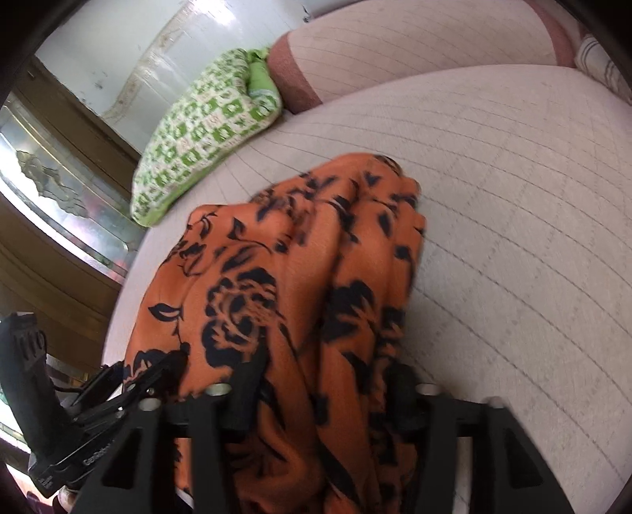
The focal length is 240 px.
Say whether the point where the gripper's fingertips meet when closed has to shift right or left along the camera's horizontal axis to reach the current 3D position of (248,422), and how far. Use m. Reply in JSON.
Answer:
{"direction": "left", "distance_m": 0.023}

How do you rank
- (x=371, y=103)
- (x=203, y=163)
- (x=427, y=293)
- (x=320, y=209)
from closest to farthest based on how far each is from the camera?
1. (x=320, y=209)
2. (x=427, y=293)
3. (x=371, y=103)
4. (x=203, y=163)

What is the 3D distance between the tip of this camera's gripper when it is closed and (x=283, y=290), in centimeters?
4.6

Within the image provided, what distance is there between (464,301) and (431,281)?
0.03 m

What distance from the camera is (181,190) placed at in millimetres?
517

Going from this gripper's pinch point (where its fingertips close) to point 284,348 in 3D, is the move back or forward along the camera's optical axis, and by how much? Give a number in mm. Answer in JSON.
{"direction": "back", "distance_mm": 42}

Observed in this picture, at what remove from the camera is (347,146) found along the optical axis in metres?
0.27

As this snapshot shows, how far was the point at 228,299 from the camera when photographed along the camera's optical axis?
0.443ft

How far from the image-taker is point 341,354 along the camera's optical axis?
0.268ft

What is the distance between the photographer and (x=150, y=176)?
0.47 metres

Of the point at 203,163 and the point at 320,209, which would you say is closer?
the point at 320,209

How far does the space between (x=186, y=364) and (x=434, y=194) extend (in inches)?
8.63

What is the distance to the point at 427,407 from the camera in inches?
2.61

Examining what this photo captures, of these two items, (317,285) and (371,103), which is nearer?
(317,285)

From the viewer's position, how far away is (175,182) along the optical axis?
1.590 ft

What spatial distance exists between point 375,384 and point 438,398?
0.03m

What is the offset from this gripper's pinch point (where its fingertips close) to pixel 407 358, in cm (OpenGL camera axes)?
(5.1, -1.1, 0.0)

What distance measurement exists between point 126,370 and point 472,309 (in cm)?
25.8

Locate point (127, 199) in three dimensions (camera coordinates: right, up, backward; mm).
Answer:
(-886, 353, -824)

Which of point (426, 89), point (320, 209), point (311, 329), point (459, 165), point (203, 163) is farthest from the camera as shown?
point (203, 163)

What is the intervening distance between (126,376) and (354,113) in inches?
17.32

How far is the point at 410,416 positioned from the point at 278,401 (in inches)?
1.83

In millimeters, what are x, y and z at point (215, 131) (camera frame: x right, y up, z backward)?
(-222, 311, -418)

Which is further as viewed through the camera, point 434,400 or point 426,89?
point 426,89

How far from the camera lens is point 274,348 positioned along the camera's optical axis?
0.09 metres

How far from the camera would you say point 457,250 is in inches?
5.70

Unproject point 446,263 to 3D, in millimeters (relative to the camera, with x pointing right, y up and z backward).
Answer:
(85, 9, -145)
